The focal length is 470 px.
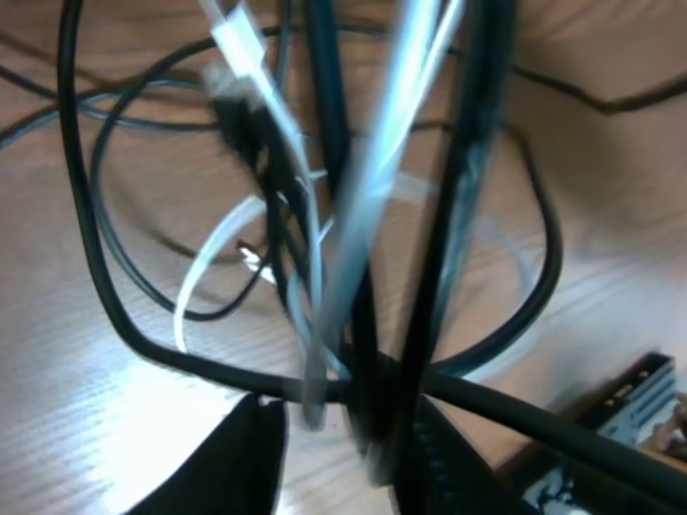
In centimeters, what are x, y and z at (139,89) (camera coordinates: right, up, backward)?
(-11.1, 9.1, -24.9)

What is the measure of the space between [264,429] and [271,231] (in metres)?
0.220

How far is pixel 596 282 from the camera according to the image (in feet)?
1.620

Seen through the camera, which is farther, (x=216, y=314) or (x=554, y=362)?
(x=554, y=362)

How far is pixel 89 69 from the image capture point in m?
0.236

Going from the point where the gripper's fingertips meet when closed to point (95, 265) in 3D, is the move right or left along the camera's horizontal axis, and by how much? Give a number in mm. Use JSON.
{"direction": "left", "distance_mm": 131}

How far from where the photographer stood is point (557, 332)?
47.2 cm

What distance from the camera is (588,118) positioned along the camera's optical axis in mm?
447

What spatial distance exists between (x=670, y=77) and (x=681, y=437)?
6.033ft

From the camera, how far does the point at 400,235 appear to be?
0.352 meters

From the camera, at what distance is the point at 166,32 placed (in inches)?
9.89

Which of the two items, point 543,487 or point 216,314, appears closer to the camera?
point 216,314

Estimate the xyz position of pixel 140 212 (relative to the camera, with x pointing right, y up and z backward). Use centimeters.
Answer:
(-11.4, 2.5, -25.8)

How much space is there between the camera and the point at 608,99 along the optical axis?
45.8cm

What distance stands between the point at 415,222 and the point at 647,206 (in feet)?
1.081

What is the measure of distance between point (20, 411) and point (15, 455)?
0.025 metres

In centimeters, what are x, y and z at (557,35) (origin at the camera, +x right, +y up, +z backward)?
(18.8, 19.6, -40.8)

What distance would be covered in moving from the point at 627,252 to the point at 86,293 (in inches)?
20.74

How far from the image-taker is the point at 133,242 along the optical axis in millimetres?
259

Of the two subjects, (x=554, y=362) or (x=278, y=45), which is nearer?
(x=278, y=45)

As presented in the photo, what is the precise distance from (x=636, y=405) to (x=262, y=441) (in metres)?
0.582

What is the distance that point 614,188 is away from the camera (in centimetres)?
48.5

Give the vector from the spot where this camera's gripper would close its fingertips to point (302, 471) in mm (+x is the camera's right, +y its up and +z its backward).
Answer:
(-28, -124, -245)

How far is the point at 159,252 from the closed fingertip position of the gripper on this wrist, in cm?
20.4

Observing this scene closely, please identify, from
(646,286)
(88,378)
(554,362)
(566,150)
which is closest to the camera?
(88,378)

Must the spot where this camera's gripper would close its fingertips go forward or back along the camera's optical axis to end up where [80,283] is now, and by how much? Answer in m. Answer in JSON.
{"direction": "forward", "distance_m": 0.153}

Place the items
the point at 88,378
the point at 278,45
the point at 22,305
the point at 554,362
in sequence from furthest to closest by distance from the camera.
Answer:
1. the point at 554,362
2. the point at 278,45
3. the point at 88,378
4. the point at 22,305
